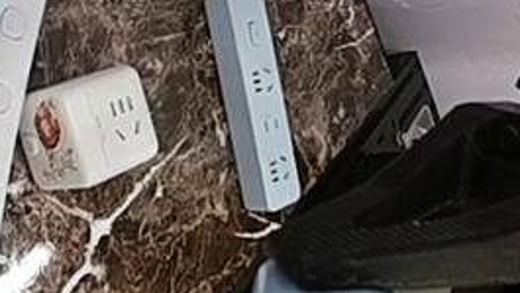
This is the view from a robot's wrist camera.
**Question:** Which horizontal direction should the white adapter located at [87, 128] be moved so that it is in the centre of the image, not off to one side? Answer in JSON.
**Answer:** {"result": "right"}

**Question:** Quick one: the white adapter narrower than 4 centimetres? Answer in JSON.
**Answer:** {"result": false}

